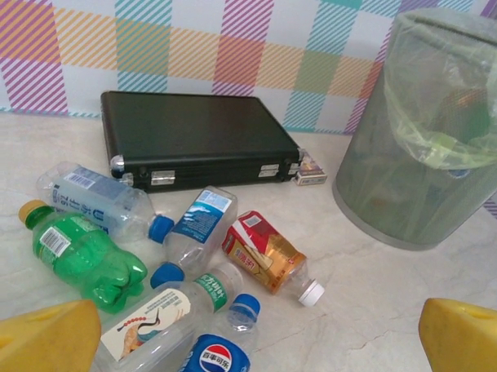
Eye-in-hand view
1. As the camera sees it, on which side, right or left, is the green bottle @ (77, 257) free to be touched without a sideways swipe also catching the red-labelled bottle @ (265, 257)? Answer in JSON.
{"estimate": "left"}
2. From the camera's view, which side of the red-labelled bottle @ (265, 257) should you push, right or left, to slide it toward the green bottle @ (77, 257)? Answer in JSON.
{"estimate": "right"}
